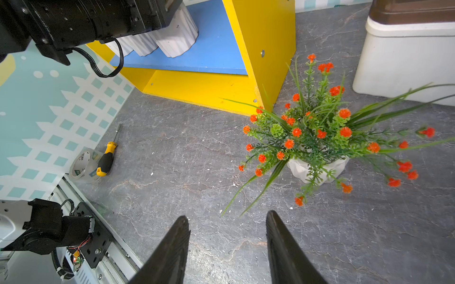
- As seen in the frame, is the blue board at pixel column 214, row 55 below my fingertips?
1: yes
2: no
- 2
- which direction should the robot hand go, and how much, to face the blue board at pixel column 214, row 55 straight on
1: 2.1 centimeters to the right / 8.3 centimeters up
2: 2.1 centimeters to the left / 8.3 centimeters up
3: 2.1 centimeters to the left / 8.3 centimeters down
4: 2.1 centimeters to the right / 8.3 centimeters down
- 2
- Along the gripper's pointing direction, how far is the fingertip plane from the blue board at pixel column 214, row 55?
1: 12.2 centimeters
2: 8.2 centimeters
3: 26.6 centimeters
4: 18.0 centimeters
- 3
